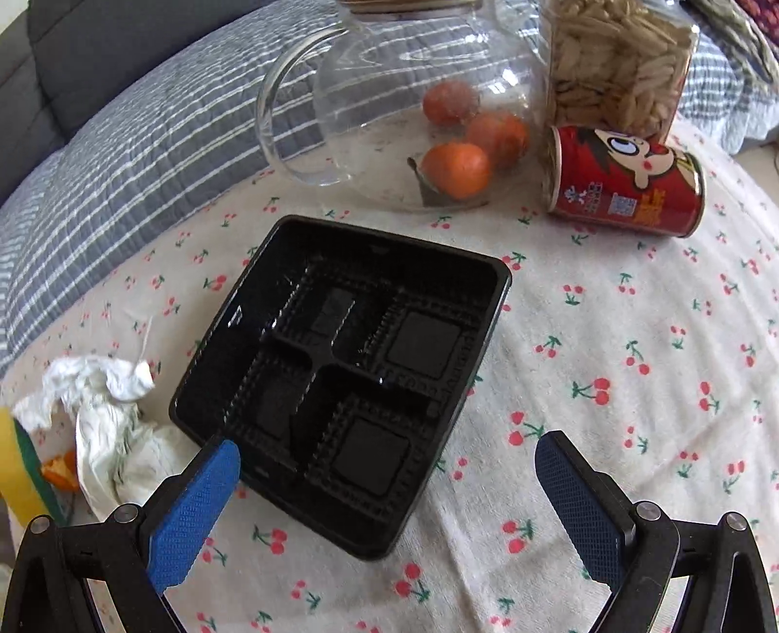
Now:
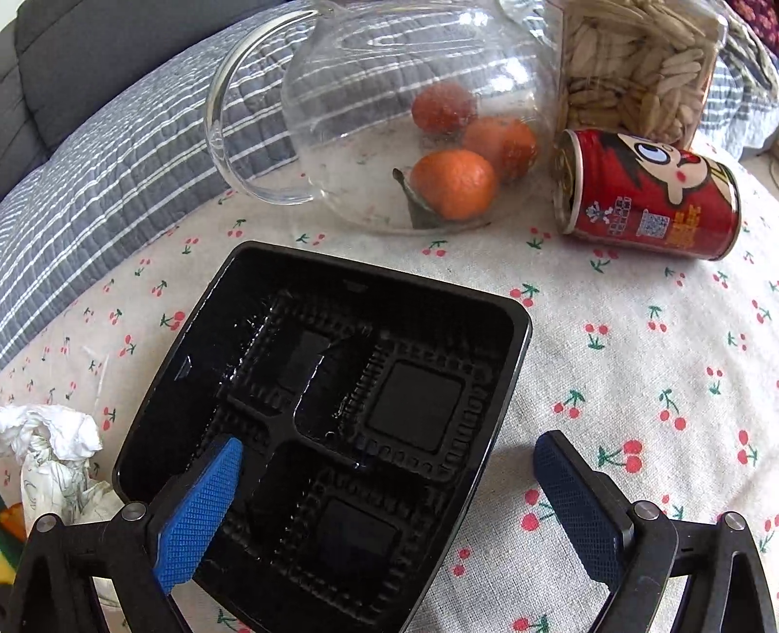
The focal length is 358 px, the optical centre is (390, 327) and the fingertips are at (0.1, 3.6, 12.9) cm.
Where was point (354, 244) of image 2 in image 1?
[373, 218]
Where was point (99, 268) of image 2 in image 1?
[136, 242]
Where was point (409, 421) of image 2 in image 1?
[419, 355]
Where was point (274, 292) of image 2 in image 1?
[308, 258]
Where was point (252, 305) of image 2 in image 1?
[290, 267]
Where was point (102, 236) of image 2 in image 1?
[140, 213]
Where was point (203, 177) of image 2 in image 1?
[236, 160]
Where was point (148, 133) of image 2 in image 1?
[182, 120]
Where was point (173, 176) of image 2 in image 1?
[207, 159]
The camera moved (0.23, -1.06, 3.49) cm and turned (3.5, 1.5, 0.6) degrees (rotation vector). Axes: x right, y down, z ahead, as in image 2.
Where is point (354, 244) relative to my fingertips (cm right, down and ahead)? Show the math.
Match in image 1: (373, 218)
Lens distortion: small
Corrected for the turn = (373, 218) rotated by (-3.5, -1.5, -0.6) degrees = (363, 242)
Disparity in x = 363 - 354 = 9 px, too small to triangulate
Depth by eye ≈ 16.4 cm
Right of the camera = (x - centre x) * depth / focal length = (354 - 390) * 16.4 / 358 = -1.6 cm
Down from the camera = (y - centre y) * depth / focal length = (244 - 327) * 16.4 / 358 = -3.8 cm
From the fingertips = (right, down, depth) - fingertips = (-1.6, -3.8, 16.4) - (0.1, 3.6, 12.9) = (-1.7, -7.4, 3.5) cm
Between the fingers? no
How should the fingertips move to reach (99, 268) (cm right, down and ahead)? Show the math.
Match in image 1: (136, 242)
Lens distortion: too large to triangulate
Depth by eye ≈ 20.4 cm
Right of the camera ≈ -22.4 cm
Down from the camera ≈ -4.5 cm
From the fingertips = (right, down, depth) - fingertips = (-22.4, -4.5, 20.4) - (0.1, 3.6, 12.9) = (-22.5, -8.1, 7.5) cm
Between the fingers? no
